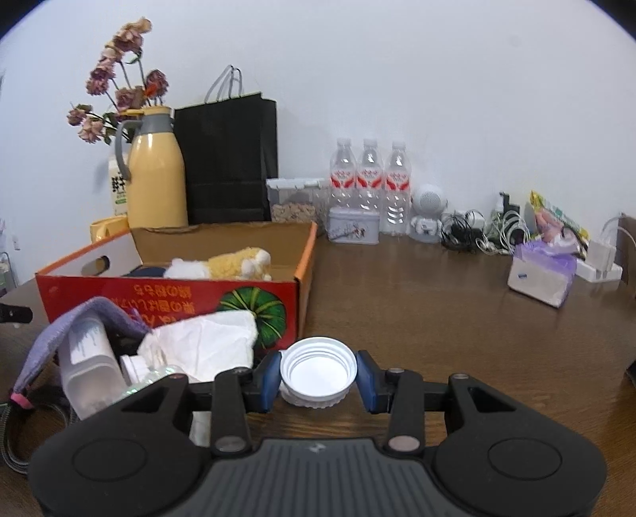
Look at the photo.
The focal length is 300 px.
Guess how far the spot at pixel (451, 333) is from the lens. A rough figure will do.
~0.28 meters
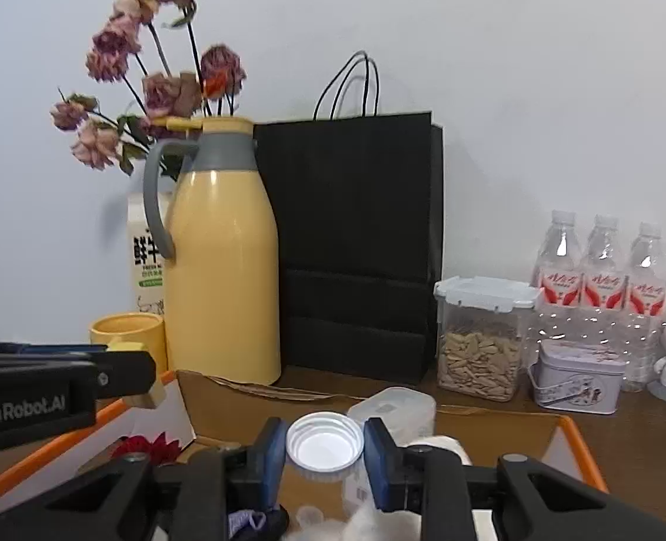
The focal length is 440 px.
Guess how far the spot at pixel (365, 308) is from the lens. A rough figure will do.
~0.53 meters
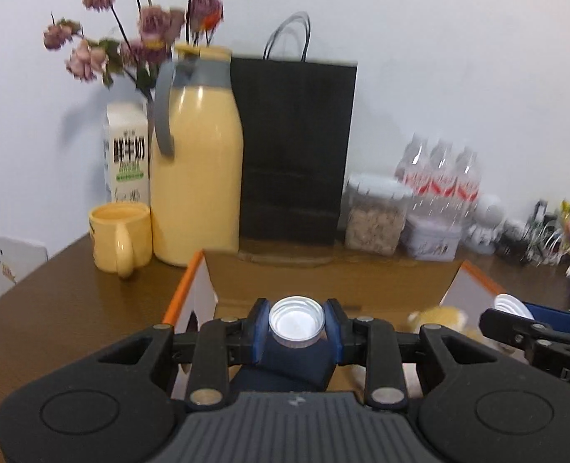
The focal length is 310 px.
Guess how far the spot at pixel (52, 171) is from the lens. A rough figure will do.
~0.66 meters
